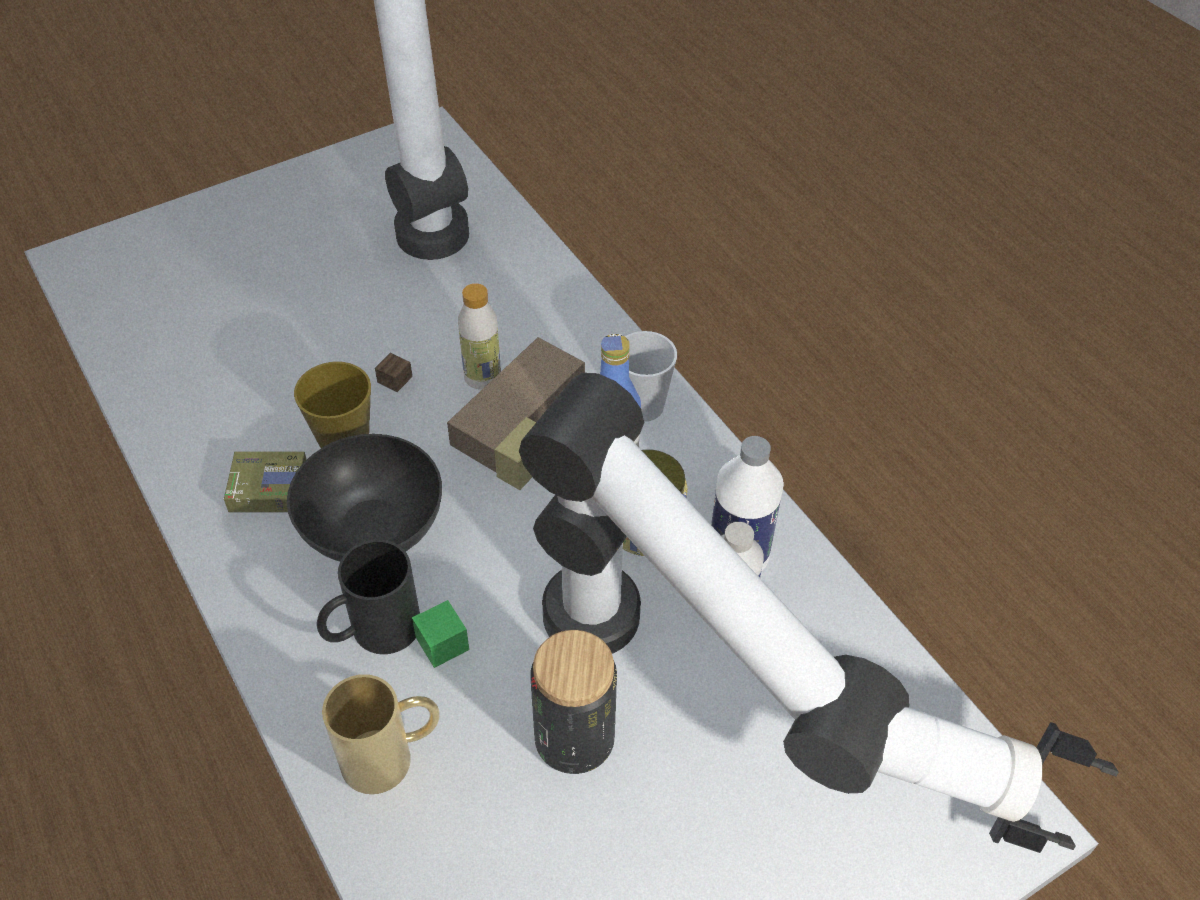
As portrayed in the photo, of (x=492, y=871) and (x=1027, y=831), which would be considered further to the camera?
(x=492, y=871)

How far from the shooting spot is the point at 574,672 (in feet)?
3.84

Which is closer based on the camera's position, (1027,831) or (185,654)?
(1027,831)

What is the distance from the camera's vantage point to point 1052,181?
3017 millimetres

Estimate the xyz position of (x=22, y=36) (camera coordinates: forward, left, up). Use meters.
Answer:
(3.363, 1.532, 1.097)

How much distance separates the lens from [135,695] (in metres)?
2.13

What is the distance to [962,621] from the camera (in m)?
2.24

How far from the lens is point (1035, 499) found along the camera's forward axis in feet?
7.92

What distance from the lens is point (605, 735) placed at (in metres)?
1.23

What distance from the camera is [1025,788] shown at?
42.84 inches

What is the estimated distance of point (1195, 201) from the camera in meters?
2.98

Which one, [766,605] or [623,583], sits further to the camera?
[623,583]

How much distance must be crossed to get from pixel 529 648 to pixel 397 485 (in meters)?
0.27

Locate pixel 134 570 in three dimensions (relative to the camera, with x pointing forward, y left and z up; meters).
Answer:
(2.293, 0.842, -0.218)

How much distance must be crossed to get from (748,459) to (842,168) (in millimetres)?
1928

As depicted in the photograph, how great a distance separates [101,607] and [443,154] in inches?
43.80

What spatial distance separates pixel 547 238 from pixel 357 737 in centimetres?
78.5

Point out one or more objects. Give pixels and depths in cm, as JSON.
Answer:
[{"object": "cup", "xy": [650, 361], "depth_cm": 156.0}, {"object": "mug", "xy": [366, 717], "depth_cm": 126.9}]
